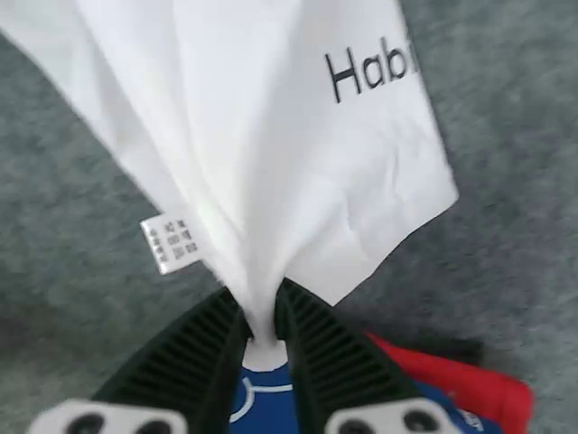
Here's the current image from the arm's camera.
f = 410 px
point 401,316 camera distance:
10.1in
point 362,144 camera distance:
7.2in
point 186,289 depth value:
9.2in
